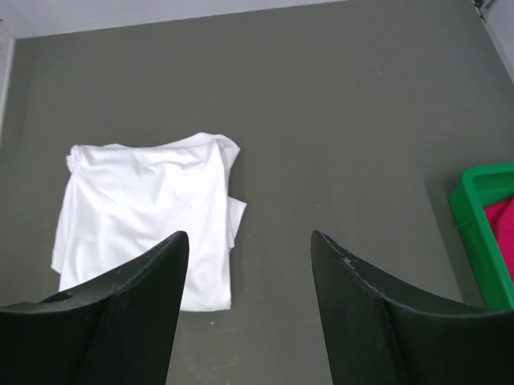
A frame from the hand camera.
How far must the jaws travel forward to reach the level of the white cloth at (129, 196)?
Approx. 18.2 cm.
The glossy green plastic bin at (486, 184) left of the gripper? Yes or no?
No.
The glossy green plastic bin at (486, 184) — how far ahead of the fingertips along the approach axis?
Approx. 19.7 cm.
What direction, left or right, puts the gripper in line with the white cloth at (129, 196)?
Left.
